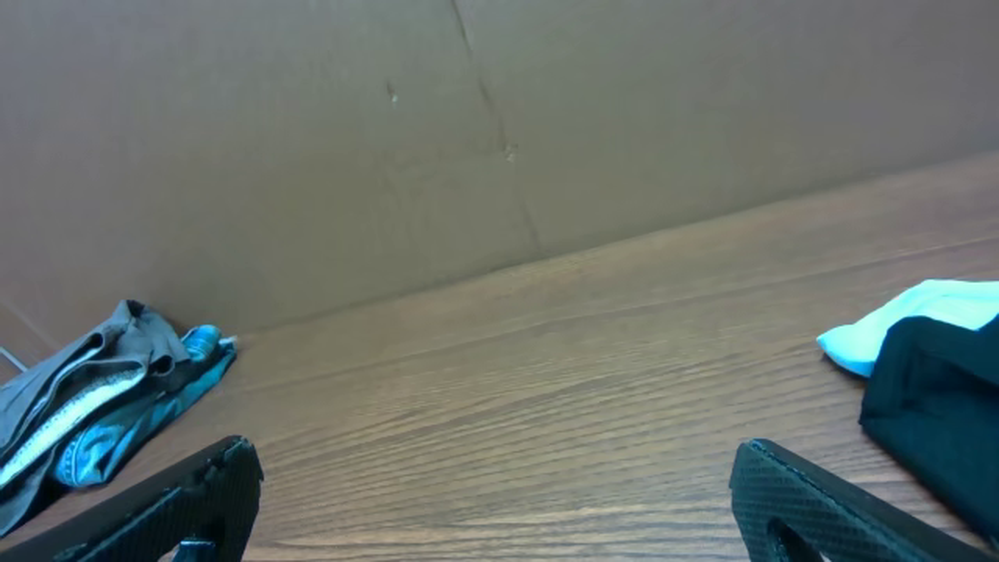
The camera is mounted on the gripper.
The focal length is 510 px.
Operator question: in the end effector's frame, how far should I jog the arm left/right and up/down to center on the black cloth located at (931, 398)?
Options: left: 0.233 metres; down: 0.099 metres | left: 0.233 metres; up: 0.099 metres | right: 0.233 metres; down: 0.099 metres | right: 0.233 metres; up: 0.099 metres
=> right: 0.233 metres; down: 0.099 metres
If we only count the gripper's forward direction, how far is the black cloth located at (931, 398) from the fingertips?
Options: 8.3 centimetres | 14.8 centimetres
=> 14.8 centimetres
